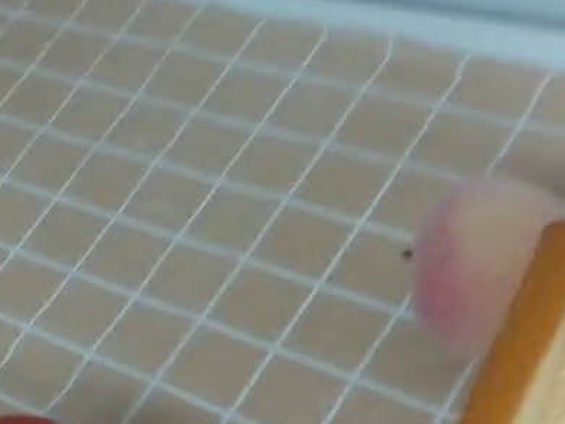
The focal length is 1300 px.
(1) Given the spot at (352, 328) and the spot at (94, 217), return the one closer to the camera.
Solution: The spot at (352, 328).
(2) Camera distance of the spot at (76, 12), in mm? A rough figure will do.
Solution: About 917 millimetres.
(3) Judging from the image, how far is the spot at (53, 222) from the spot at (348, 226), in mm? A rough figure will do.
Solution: About 197 millimetres.
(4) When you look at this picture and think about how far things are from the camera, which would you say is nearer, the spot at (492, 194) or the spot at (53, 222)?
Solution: The spot at (492, 194).
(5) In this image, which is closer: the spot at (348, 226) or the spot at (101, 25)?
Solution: The spot at (348, 226).
